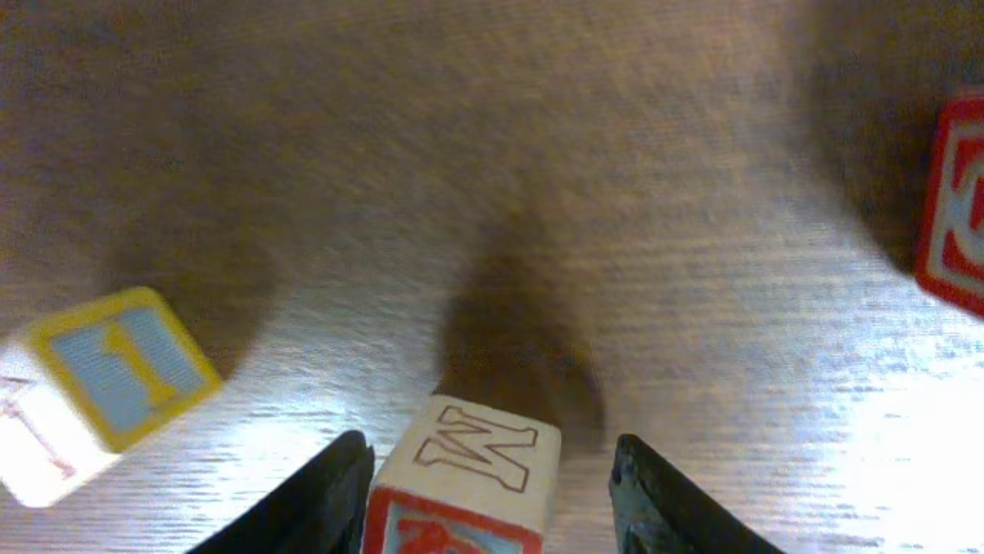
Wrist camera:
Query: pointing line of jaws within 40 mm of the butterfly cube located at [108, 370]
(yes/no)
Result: No
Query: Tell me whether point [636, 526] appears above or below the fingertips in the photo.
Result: Below
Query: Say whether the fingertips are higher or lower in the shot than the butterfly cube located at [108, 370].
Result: Lower
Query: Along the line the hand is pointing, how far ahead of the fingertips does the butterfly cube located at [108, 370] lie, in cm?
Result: Approx. 1.2 cm
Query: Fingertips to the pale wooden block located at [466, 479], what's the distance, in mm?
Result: Approx. 12 mm
